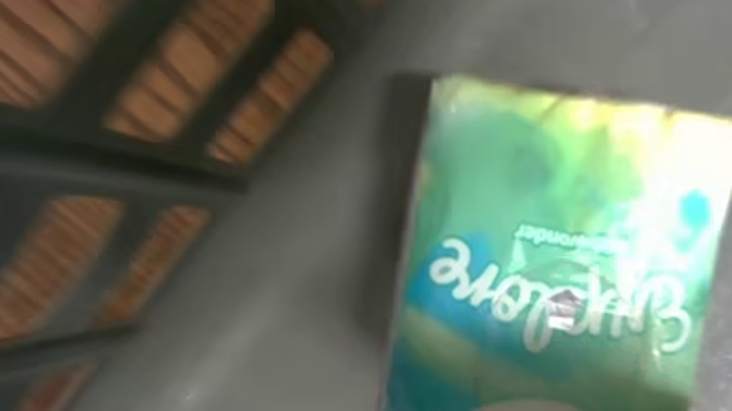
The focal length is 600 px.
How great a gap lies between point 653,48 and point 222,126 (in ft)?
0.278

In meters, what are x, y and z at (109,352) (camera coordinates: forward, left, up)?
(0.118, 0.047, -0.028)

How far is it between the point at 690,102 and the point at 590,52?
2.3 centimetres

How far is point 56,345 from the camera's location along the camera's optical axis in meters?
0.103

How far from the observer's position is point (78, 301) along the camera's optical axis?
0.099 metres

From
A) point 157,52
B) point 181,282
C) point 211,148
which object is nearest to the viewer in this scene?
point 157,52

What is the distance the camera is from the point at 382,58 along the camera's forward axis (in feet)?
0.381

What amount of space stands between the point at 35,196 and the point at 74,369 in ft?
0.159

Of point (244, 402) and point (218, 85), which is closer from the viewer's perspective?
point (218, 85)

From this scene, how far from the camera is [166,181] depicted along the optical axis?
0.095 meters

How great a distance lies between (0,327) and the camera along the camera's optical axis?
0.089m

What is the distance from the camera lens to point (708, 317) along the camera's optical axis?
11.4 cm

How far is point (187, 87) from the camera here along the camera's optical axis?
3.30 inches

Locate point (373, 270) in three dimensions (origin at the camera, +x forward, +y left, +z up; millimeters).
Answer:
(126, -2, -14)

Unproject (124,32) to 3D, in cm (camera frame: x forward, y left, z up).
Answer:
(7.0, 2.6, 1.8)

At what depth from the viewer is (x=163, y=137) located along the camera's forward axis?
0.087 meters

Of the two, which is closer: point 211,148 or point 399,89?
point 211,148

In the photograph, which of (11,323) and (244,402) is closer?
(11,323)

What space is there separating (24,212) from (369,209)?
63 millimetres

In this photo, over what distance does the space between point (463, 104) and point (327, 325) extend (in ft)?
0.195

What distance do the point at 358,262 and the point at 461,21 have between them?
5.3cm

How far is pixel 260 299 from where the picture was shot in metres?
0.129

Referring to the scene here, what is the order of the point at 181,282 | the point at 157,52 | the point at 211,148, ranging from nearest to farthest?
the point at 157,52 < the point at 211,148 < the point at 181,282
